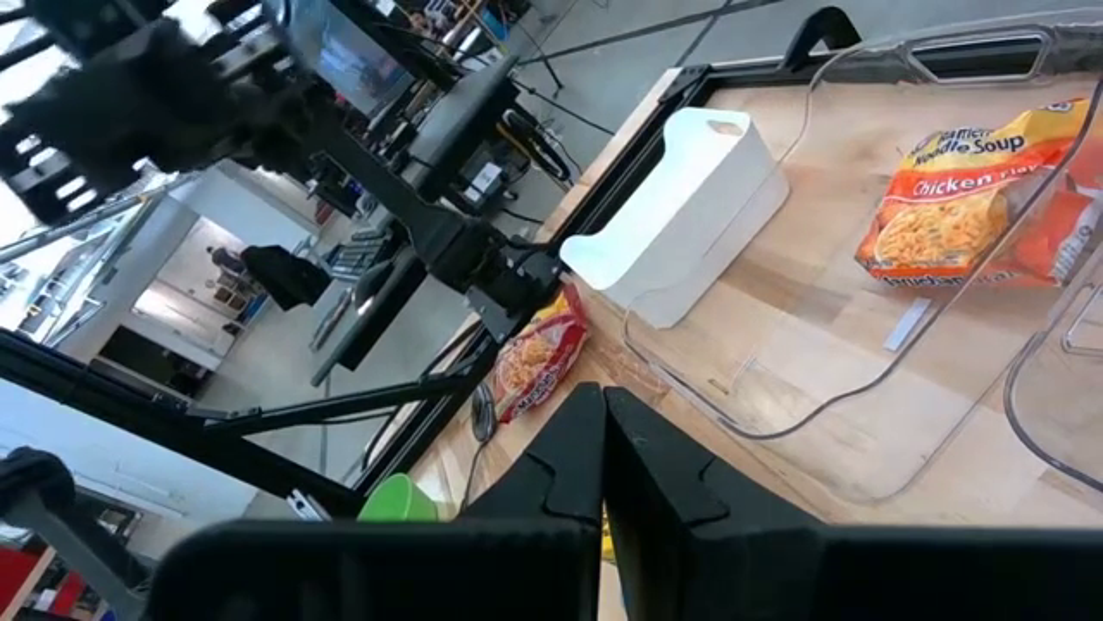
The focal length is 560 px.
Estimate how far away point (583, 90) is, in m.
4.07
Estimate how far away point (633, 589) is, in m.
0.08
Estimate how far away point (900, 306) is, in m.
0.36
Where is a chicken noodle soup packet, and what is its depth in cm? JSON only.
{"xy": [538, 356], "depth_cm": 58.1}
